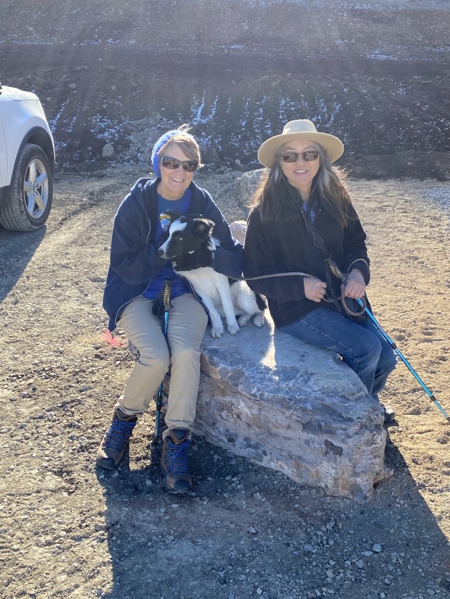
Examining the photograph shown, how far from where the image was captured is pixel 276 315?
3.57 metres

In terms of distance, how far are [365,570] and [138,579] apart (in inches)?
43.0

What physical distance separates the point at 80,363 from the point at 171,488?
1.63 metres

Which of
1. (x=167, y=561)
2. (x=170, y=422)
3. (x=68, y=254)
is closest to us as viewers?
(x=167, y=561)

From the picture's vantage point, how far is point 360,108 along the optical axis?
1354cm

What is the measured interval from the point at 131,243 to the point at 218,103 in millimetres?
11026

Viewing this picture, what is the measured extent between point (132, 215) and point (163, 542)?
75.1 inches

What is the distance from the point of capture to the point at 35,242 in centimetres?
662

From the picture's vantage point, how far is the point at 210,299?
12.2ft

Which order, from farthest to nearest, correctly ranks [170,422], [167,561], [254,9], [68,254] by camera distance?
[254,9]
[68,254]
[170,422]
[167,561]

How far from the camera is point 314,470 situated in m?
3.09

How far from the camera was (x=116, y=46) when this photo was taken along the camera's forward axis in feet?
60.1

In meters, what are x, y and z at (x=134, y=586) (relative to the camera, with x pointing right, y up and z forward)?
(-0.43, -1.35, 2.60)

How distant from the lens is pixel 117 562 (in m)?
2.72

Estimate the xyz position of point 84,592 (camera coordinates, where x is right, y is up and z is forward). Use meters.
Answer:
(-0.66, -1.37, 2.58)

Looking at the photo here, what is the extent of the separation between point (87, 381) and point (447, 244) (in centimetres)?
477

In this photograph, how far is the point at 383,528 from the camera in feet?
9.46

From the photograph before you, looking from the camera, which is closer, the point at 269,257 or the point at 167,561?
the point at 167,561

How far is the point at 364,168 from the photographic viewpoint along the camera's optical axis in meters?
10.4

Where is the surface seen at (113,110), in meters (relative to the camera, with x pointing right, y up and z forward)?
(-2.59, 4.38, 12.80)

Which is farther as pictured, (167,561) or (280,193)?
(280,193)

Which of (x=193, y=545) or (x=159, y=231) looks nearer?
(x=193, y=545)

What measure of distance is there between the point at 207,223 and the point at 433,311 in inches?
109
